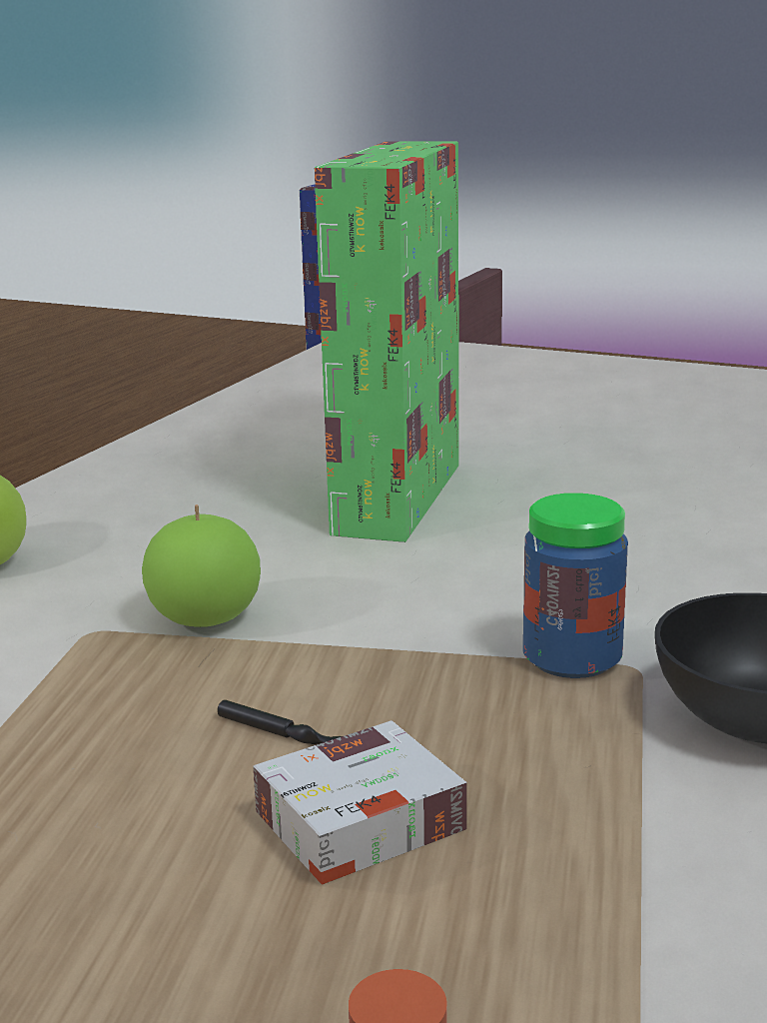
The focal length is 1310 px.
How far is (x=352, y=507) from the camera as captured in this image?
992 mm

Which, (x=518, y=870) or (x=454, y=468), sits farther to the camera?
(x=454, y=468)

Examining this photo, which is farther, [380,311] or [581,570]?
[380,311]

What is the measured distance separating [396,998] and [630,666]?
427 mm

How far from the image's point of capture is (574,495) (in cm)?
79.1

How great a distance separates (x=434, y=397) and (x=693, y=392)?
0.42 m

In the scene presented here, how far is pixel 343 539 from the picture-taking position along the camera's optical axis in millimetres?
999

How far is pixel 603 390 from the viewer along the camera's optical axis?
1.37 m

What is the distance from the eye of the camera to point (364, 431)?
0.97 meters

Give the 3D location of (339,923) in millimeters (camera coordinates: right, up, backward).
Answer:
(-20, -182, -578)

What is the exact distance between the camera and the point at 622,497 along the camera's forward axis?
107.1 cm

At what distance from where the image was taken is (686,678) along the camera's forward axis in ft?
2.27

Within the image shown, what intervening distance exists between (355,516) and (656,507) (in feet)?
0.81

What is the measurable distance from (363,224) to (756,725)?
1.449 ft

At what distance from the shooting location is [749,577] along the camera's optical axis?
0.92 m

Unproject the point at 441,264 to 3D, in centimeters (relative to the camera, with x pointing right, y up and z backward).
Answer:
(4.6, 19.5, -103.2)

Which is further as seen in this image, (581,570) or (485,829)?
(581,570)
